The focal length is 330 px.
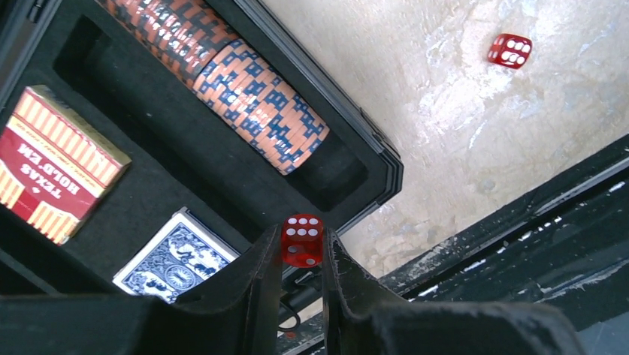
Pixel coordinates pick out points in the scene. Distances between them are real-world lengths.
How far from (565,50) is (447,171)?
104 millimetres

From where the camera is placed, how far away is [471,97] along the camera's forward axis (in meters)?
0.218

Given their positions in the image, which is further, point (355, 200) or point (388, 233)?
point (388, 233)

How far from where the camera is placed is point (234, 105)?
167 millimetres

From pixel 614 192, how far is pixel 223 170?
11.06 inches

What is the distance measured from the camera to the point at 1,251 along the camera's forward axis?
25.1 cm

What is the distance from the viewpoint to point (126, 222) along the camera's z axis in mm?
223

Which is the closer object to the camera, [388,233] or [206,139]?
[206,139]

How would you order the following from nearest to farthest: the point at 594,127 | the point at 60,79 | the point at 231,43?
the point at 231,43 < the point at 60,79 < the point at 594,127

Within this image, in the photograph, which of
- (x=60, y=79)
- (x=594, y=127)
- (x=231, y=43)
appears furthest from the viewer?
(x=594, y=127)

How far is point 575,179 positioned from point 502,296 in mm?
114

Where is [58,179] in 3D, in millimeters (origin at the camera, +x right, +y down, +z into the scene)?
(-162, 1, 206)

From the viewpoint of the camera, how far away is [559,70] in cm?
20.5

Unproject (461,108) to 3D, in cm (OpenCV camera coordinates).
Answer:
(10.2, -4.8, 22.2)

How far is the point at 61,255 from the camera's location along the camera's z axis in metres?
0.272

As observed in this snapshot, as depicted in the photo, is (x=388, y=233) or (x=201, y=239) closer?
(x=201, y=239)

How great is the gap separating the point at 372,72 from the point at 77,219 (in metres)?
0.222

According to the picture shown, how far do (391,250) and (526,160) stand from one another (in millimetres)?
123

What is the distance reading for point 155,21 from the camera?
0.517ft

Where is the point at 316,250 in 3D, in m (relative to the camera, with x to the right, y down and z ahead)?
(0.001, 0.024, 0.109)

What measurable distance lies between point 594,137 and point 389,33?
16.0 cm

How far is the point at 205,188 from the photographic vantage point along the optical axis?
0.726 feet

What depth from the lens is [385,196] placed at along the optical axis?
7.69 inches
